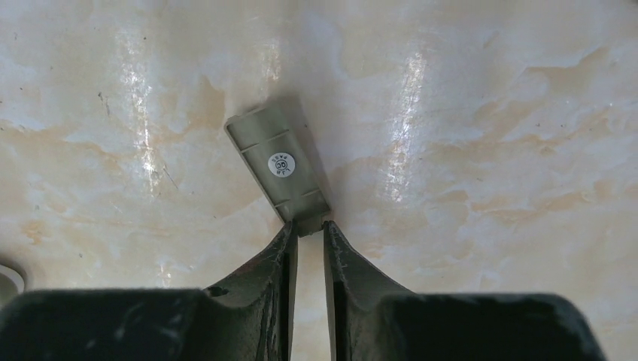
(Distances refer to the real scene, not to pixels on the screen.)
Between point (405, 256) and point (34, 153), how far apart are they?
0.175 meters

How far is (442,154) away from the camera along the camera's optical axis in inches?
5.39

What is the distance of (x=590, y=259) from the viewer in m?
0.156

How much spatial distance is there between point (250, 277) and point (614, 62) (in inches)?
5.94

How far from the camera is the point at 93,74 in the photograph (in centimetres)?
12.7

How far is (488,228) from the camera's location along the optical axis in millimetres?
151

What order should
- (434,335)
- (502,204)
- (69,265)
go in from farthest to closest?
(69,265) > (502,204) > (434,335)

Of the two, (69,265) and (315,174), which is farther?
(69,265)

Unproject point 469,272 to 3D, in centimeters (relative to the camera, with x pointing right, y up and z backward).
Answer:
(7.5, -4.5, -16.1)

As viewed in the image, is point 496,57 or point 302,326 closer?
point 496,57

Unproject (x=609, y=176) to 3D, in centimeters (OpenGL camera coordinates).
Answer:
(12.6, 0.3, -13.9)

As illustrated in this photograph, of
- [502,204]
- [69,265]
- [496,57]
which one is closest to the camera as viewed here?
[496,57]

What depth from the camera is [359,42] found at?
0.120 m

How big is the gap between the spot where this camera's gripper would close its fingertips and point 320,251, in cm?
1.6

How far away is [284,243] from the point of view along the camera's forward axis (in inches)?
4.43

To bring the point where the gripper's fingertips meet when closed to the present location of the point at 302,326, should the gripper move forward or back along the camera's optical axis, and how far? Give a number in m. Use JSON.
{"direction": "forward", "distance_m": 0.030}

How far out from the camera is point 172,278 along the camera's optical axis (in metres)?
0.168

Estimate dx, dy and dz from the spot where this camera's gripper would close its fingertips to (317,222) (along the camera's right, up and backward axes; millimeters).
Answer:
(3, 2, -1)

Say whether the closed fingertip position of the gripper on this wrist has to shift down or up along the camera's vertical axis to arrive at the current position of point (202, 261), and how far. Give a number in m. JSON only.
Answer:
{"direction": "down", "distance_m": 0.019}

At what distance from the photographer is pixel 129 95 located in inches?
5.13

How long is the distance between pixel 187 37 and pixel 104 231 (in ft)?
0.336

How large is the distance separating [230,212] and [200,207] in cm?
1.4

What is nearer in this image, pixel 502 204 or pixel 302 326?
pixel 502 204

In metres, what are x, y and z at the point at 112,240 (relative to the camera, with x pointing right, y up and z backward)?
(-0.102, -0.028, -0.159)

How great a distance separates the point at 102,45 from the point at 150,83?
21mm

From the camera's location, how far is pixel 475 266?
16.0 centimetres

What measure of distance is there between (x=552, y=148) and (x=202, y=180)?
151 millimetres
